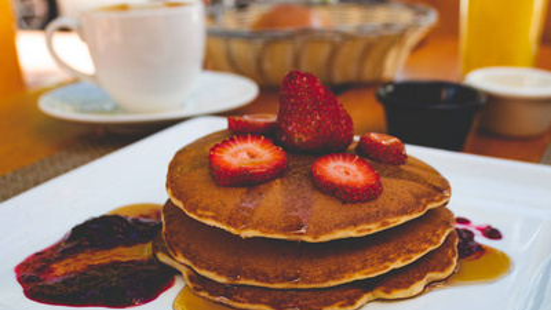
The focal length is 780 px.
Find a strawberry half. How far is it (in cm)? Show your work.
Pixel: (312, 116)
Edges: (283, 80), (338, 150)
Span in pixels = √((338 - 283)² + (150 - 80)²) = 89 px
True span ≈ 4.0 cm
Depth = focal length · true span / span in pixels = 780 · 4.0 / 89 = 35.1 cm
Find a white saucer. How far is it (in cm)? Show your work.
Pixel: (108, 112)
Edges: (42, 109), (256, 93)
Span in pixels = √((256 - 42)² + (109 - 93)²) = 215 px
True span ≈ 14.5 cm
Depth = focal length · true span / span in pixels = 780 · 14.5 / 215 = 52.6 cm
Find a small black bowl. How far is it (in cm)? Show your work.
Pixel: (430, 112)
Edges: (379, 101), (474, 117)
Span in pixels = √((474 - 379)² + (117 - 101)²) = 96 px
True span ≈ 5.7 cm
Depth = focal length · true span / span in pixels = 780 · 5.7 / 96 = 46.3 cm
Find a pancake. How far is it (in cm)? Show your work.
Pixel: (324, 296)
Edges: (197, 294), (453, 269)
Span in pixels = √((453 - 197)² + (294 - 269)²) = 257 px
True span ≈ 10.7 cm
Depth = focal length · true span / span in pixels = 780 · 10.7 / 257 = 32.5 cm
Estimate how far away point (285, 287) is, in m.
0.323
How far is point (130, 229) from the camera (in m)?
0.368
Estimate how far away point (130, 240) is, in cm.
36.4
